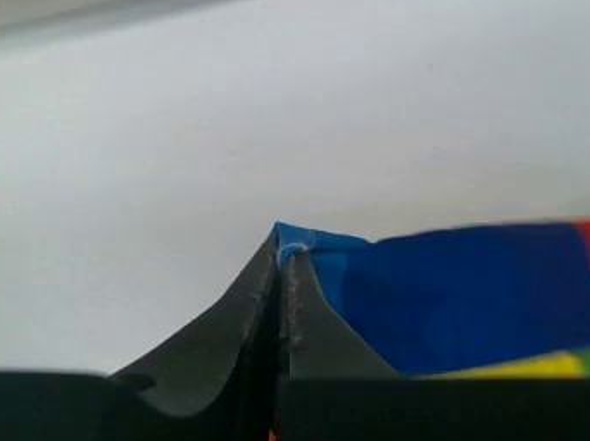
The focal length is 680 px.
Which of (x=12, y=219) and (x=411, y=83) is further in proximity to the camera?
(x=411, y=83)

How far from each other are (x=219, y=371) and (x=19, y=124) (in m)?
0.443

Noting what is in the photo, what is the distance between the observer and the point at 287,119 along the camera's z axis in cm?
51.2

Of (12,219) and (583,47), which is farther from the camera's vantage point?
(583,47)

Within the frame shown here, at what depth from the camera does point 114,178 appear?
47.5 cm

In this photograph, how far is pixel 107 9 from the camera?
51.6 cm

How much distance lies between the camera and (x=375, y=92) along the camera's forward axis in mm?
533

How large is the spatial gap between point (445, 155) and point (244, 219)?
0.549 feet

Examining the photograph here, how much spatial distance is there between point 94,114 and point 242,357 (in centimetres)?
43.3

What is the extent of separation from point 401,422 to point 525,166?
535 mm

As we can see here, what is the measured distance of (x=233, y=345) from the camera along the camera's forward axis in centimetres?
9.2

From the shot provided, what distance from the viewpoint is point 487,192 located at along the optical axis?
521 millimetres

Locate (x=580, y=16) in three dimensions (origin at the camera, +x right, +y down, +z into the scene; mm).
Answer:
(258, -185, 595)

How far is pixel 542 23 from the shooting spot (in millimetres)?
585

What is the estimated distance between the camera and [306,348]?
3.55 inches

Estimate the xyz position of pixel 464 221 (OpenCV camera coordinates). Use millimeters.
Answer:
(128, 0, 510)

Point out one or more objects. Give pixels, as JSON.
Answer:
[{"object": "fabric", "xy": [533, 293]}]

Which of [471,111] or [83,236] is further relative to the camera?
[471,111]
